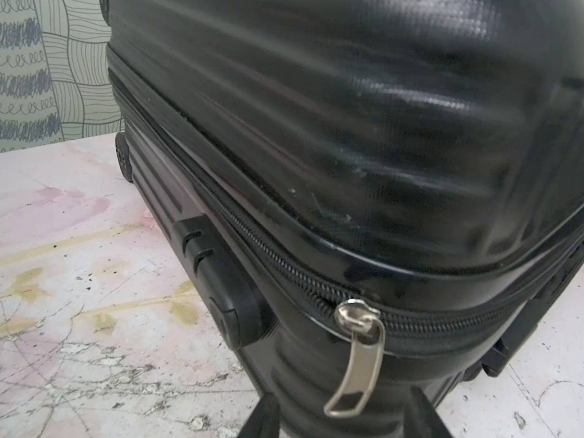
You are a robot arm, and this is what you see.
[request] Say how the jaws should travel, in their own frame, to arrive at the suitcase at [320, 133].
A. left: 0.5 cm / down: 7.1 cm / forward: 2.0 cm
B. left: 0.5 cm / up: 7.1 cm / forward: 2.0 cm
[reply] B
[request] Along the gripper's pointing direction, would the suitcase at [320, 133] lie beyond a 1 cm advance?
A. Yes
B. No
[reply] A
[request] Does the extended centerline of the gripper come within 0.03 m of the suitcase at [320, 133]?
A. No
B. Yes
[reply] A
